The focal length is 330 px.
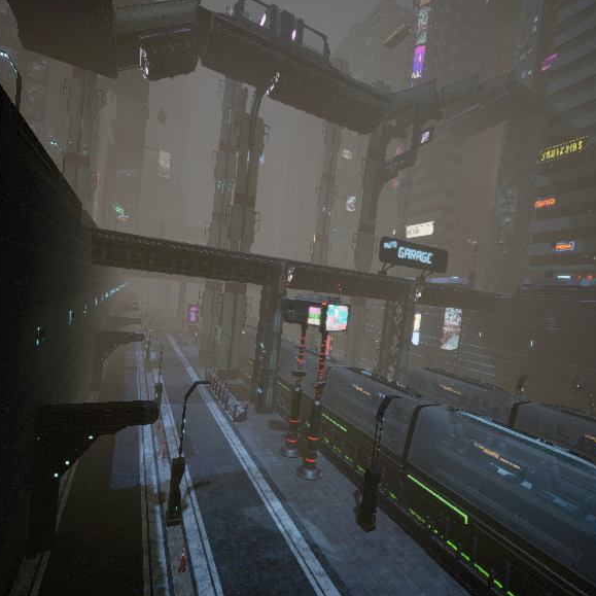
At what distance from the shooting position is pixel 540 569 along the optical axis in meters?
10.5

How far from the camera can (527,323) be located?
34.2 meters

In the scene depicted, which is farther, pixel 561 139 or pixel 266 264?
pixel 561 139

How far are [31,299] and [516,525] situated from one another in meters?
17.8

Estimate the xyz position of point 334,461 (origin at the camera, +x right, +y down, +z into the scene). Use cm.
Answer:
(209, 952, 1876)

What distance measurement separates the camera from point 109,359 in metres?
37.4

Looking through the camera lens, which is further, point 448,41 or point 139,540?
point 448,41

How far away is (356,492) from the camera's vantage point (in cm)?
1625

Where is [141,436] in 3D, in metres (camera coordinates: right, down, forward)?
(-9.49, 8.47, 19.69)

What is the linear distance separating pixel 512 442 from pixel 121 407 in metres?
15.8

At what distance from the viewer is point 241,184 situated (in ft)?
111

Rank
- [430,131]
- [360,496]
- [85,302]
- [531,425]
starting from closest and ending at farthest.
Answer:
1. [360,496]
2. [531,425]
3. [85,302]
4. [430,131]

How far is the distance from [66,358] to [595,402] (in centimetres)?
3876

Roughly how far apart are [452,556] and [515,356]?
29204mm

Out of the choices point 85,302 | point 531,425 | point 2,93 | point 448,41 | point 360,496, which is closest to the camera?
point 2,93

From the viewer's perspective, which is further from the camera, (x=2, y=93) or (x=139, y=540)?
(x=139, y=540)

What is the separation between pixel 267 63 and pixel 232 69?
3.54 metres

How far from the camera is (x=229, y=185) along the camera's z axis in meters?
43.5

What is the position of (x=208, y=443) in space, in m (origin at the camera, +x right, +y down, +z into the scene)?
(-5.46, 8.91, 19.82)

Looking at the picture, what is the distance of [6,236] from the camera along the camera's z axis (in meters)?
7.51

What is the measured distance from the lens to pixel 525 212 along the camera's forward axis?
4790 cm

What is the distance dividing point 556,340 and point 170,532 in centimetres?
3615

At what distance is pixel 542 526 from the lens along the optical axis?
12.7 metres
